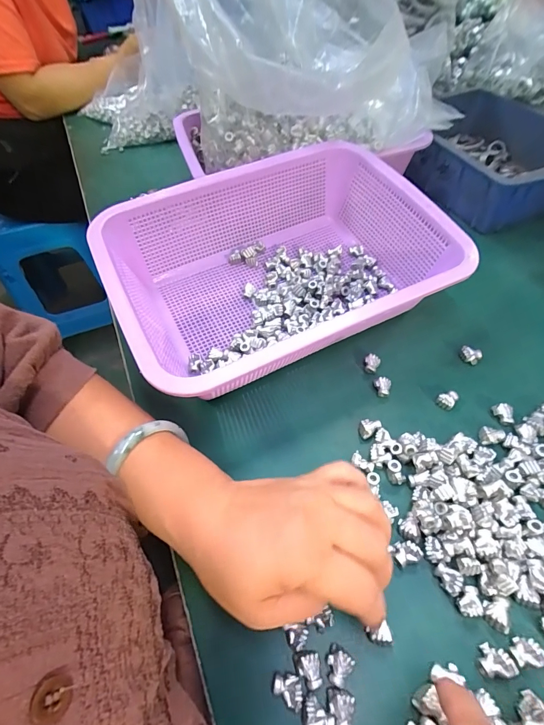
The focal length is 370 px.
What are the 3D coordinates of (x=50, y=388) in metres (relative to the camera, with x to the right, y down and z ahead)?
(-0.149, 0.017, 0.249)

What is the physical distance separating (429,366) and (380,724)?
259 millimetres

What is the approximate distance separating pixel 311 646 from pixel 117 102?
0.90 m

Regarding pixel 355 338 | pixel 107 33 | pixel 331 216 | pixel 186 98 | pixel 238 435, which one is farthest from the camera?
pixel 107 33

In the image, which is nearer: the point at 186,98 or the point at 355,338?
the point at 355,338

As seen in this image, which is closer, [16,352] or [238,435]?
[16,352]

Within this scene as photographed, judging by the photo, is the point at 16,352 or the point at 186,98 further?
the point at 186,98

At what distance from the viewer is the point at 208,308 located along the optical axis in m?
0.39

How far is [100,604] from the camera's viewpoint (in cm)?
15.2

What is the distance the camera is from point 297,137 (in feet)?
1.35

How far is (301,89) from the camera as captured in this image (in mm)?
384

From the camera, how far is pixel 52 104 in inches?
28.47

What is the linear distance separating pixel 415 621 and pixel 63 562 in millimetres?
208

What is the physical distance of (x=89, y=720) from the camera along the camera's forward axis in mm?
128

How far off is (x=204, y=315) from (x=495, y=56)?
68.1 centimetres

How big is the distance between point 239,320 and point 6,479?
0.25 metres

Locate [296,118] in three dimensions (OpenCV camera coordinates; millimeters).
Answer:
(26, -263, 398)

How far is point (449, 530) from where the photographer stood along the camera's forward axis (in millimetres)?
251

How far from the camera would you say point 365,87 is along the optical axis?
0.38m

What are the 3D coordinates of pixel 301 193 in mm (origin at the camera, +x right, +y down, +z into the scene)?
(35, -200, 437)

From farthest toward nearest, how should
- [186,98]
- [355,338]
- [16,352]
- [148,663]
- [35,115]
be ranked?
[35,115]
[186,98]
[355,338]
[16,352]
[148,663]

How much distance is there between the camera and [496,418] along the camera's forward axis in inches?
12.11

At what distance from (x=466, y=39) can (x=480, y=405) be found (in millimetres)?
839
